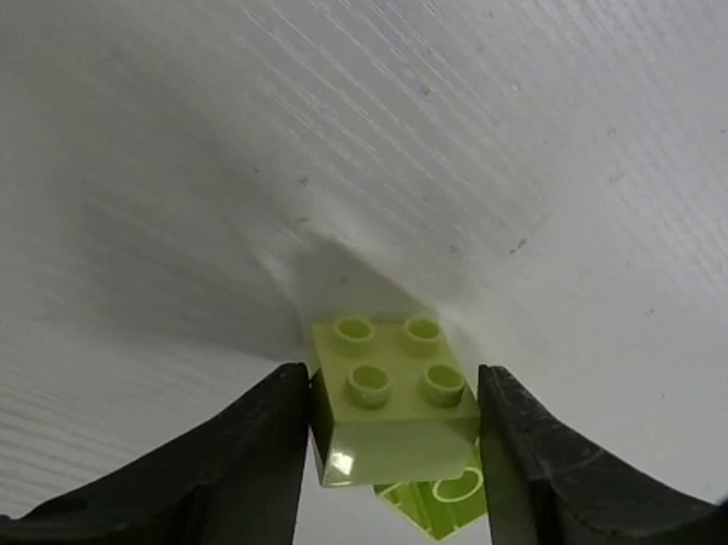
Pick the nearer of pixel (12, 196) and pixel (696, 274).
pixel (12, 196)
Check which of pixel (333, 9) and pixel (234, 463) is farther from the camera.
pixel (333, 9)
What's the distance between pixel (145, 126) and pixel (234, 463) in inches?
approx. 2.4 inches
